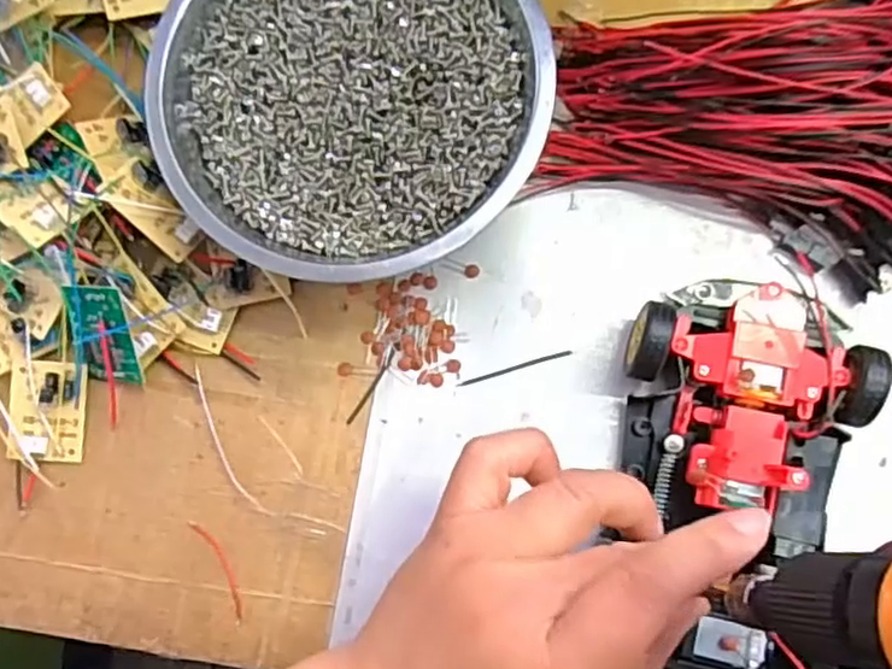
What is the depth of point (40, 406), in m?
0.31
